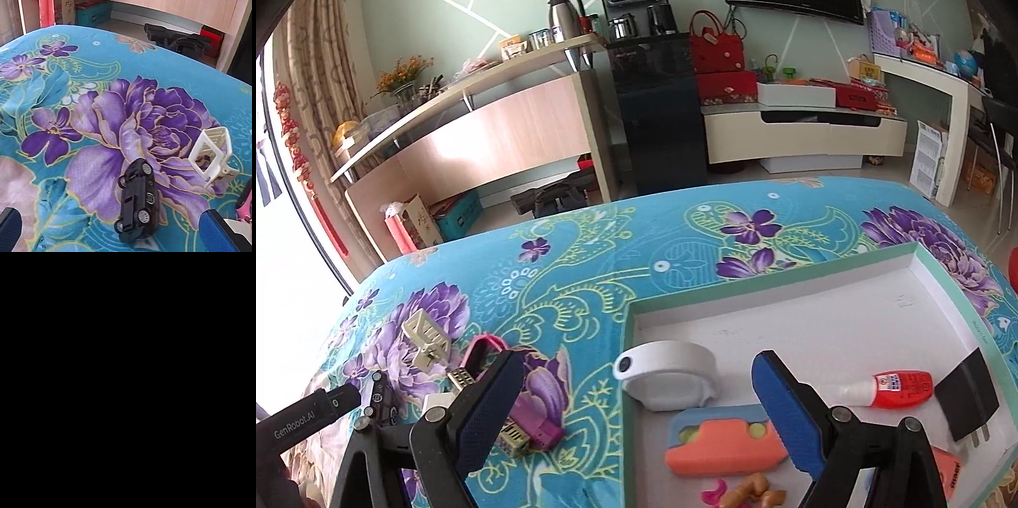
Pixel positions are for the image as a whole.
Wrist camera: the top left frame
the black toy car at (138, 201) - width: 3.2 cm
